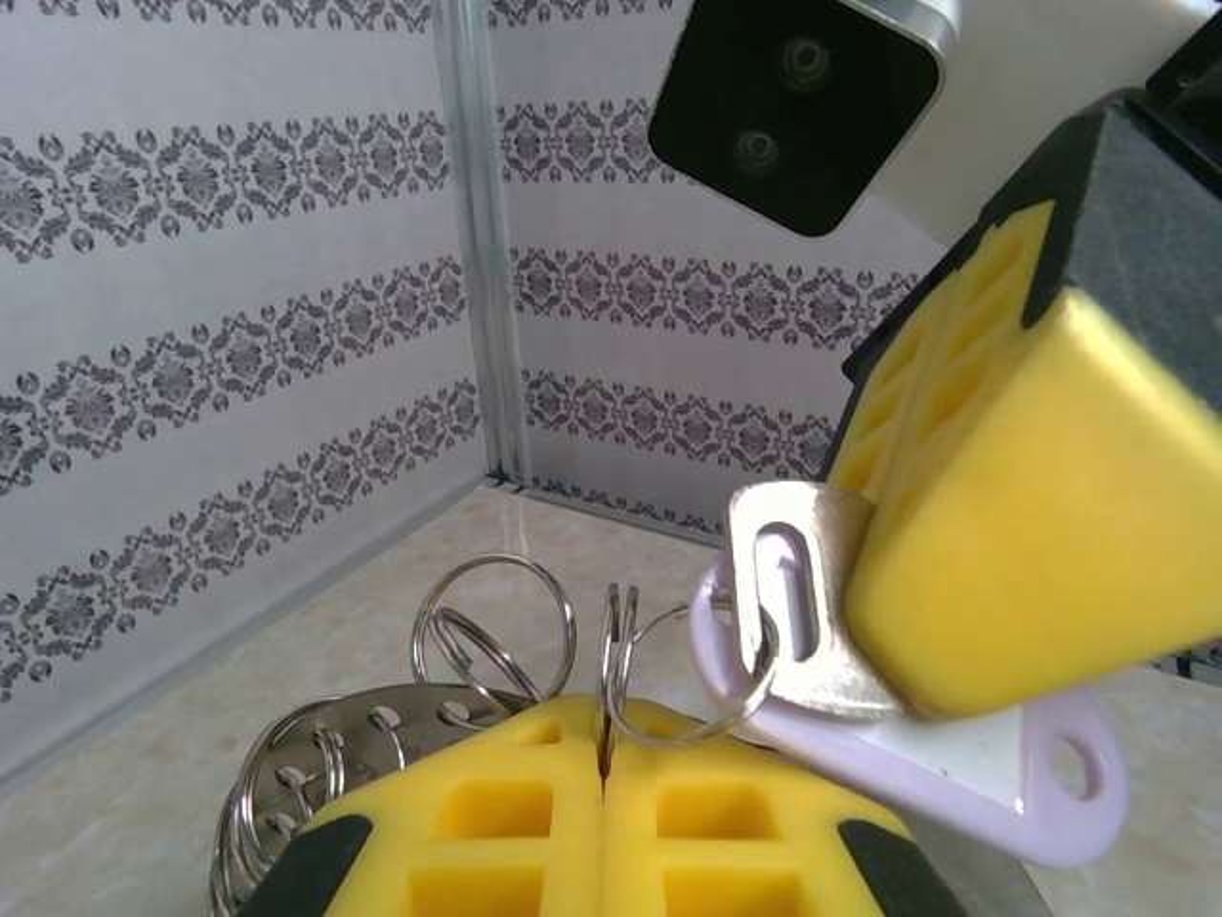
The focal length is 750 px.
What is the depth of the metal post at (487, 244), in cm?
78.1
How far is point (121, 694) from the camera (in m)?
0.553
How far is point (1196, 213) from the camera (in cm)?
8.1
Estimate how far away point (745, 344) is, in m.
0.690
